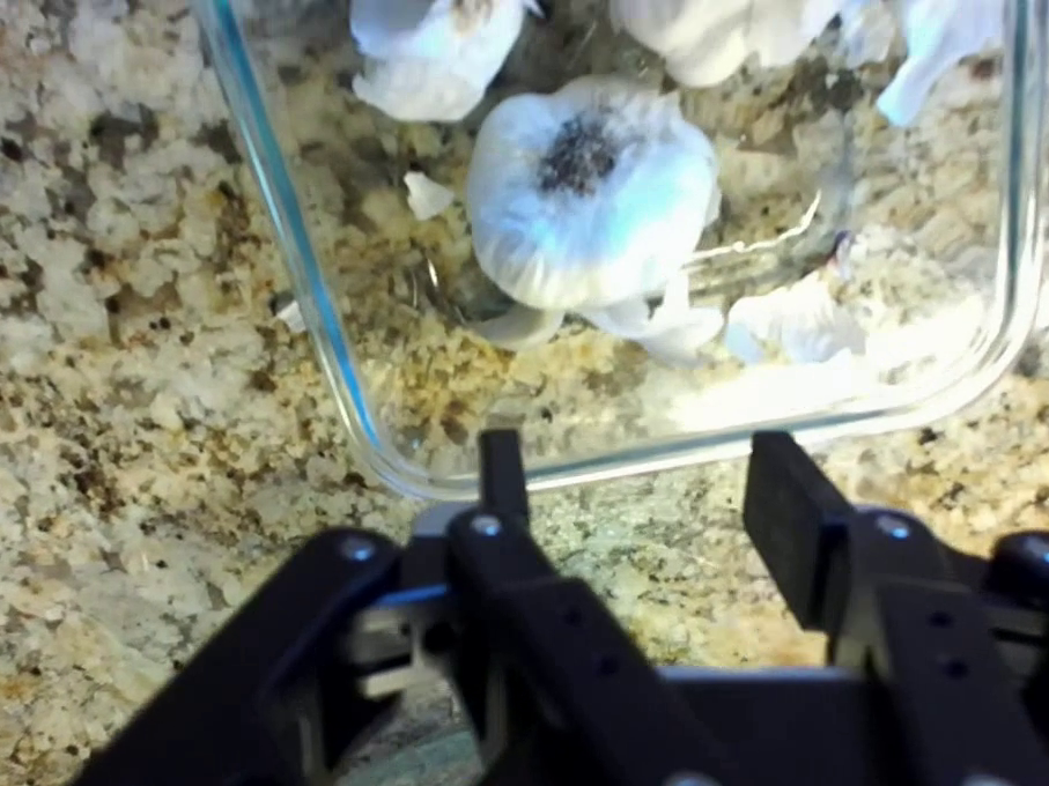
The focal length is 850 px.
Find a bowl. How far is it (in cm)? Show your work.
Location: (858, 267)
Edges: (282, 250), (1040, 250)
Apparent span = 1040 − 282 = 758 px
Actual span ≈ 22.2 cm
Distance from the camera = focal length × actual span / apparent span = 850 × 22.2 / 758 = 24.9 cm
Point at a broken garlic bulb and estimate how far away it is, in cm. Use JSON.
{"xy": [704, 36], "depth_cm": 18.7}
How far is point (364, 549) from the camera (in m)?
0.117
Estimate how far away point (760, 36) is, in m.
0.188
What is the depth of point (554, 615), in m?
0.097
